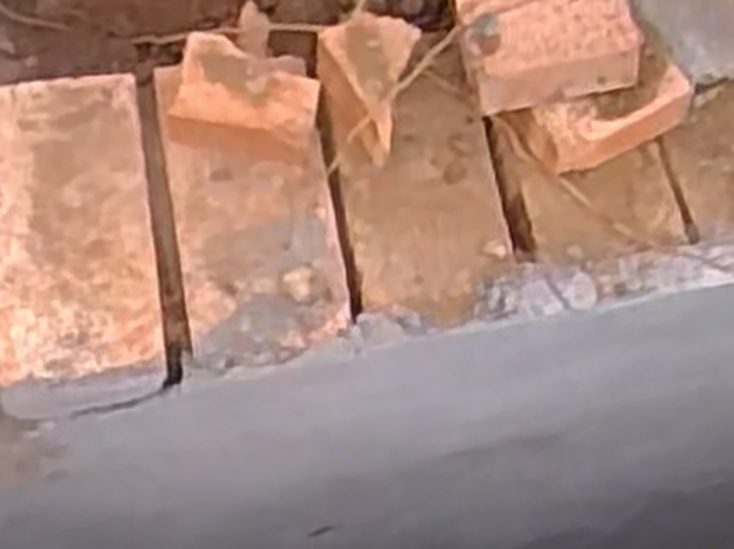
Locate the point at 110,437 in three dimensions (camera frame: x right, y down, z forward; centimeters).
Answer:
(-18.8, 11.9, 97.0)

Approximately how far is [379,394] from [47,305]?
253 mm

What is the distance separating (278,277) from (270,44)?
0.668 feet

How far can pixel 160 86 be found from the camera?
971mm

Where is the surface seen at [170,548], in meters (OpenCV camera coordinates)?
(-0.197, 0.274, 1.330)

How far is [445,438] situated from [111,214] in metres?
0.387

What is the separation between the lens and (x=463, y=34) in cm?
89.2

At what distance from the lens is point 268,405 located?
0.962 metres

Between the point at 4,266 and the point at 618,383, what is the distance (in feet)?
1.650

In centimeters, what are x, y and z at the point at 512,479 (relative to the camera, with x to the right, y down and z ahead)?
(15.0, 21.1, 138.1)

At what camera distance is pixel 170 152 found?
37.91 inches

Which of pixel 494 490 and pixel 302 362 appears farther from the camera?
pixel 494 490

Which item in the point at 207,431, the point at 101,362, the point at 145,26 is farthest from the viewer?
the point at 145,26

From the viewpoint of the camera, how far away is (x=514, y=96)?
2.946 feet

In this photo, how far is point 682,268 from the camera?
36.51 inches

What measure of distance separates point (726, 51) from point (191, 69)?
15.47 inches

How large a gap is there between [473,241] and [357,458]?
1.019 ft

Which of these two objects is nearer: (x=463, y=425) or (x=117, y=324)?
(x=117, y=324)

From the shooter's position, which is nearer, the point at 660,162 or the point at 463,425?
the point at 660,162

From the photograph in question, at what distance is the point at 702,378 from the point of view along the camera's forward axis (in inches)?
45.26

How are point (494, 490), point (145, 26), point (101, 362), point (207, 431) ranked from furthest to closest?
point (494, 490) → point (145, 26) → point (207, 431) → point (101, 362)

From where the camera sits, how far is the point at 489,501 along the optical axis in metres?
1.455

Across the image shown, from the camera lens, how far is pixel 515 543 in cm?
179.6
